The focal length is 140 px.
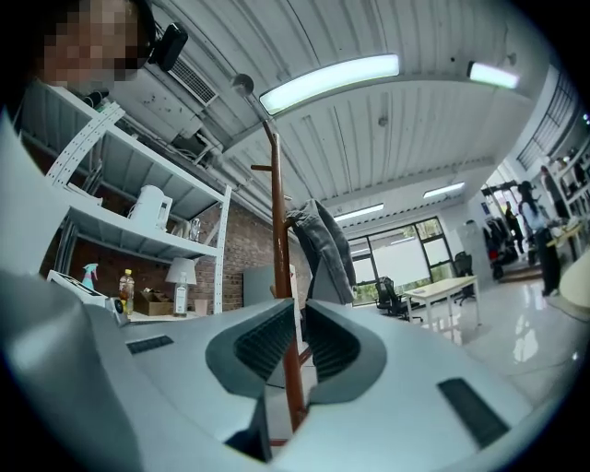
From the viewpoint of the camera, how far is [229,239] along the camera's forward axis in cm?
174.8

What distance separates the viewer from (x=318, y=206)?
291 millimetres

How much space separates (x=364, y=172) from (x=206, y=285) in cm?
287.4

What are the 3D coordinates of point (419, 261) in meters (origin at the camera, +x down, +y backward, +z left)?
(0.877, -3.361, -3.744)

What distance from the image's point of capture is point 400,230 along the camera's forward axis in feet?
12.733

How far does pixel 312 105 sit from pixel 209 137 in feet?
3.653

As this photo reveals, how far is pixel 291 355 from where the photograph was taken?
0.659ft

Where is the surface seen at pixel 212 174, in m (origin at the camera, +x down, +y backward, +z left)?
(-0.678, -1.421, 0.982)

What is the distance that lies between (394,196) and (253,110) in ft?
10.964

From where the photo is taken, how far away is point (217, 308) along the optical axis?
0.700 metres

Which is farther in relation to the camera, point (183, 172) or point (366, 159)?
point (366, 159)

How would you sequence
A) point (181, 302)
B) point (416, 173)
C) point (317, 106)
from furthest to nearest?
point (416, 173) → point (317, 106) → point (181, 302)

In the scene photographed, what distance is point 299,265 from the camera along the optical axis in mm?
3846

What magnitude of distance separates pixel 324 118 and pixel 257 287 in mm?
2177

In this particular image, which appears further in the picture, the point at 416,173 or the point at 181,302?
the point at 416,173

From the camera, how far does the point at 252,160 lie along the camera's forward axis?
1.852 metres

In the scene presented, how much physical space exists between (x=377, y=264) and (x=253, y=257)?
3.699 m

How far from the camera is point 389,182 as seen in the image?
7.995ft

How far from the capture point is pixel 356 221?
4.062m

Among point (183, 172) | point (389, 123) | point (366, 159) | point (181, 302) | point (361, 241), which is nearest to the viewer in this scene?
point (181, 302)

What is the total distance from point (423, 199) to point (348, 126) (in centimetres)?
333.3

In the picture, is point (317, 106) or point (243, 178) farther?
point (243, 178)

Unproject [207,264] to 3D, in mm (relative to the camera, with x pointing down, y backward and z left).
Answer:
(355, -1387, 990)
